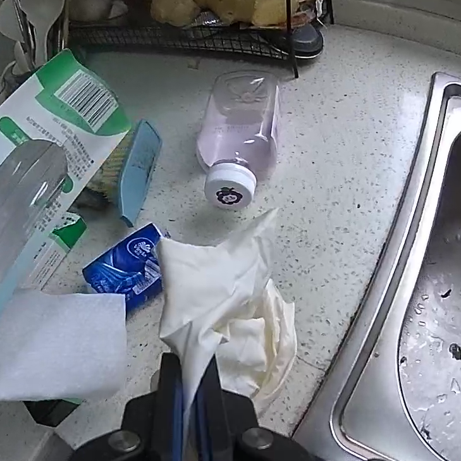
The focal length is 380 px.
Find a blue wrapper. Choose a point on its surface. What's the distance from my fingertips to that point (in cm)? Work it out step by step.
Where the fingertips would meet: pixel (187, 368), depth ≈ 12.9 cm
Blue wrapper: pixel (128, 270), depth ≈ 29.2 cm
Forward = object depth - fingertip depth = 29.2 - 12.9 = 16.3 cm
Right of the fingertips ≈ -4.5 cm
Down from the fingertips ≈ -3.2 cm
Total distance = √(forward² + right² + down²) = √(16.3² + (-4.5)² + (-3.2)²) = 17.2 cm
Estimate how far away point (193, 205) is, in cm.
33.8
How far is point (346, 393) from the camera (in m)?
0.226
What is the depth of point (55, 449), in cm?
28.1
